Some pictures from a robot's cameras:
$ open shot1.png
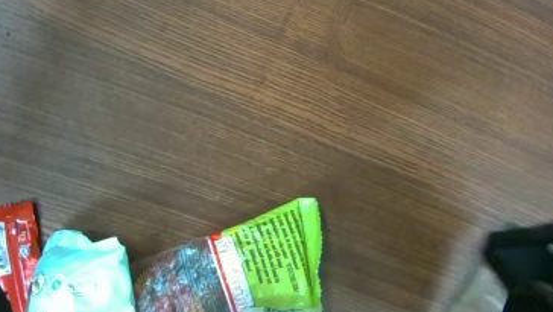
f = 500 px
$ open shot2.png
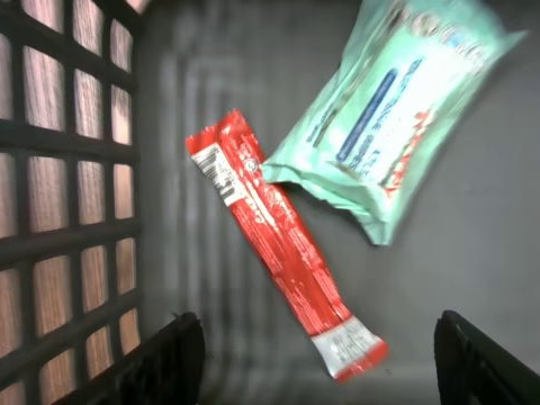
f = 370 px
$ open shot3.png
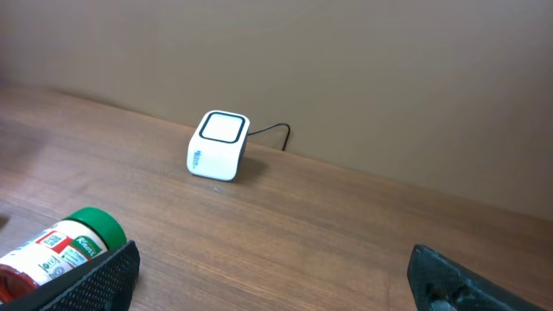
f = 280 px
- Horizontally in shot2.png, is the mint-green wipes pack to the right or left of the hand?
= right
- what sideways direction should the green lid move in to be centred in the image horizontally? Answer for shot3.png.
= right
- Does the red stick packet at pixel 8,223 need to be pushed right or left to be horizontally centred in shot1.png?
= right
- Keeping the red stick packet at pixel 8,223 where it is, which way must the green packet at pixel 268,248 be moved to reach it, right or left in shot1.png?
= left
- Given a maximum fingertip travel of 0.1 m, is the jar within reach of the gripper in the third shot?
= No.
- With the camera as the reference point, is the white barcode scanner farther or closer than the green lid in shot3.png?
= farther
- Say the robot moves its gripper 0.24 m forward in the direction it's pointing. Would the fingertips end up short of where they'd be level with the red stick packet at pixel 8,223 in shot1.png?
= No.
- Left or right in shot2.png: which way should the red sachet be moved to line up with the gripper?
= right
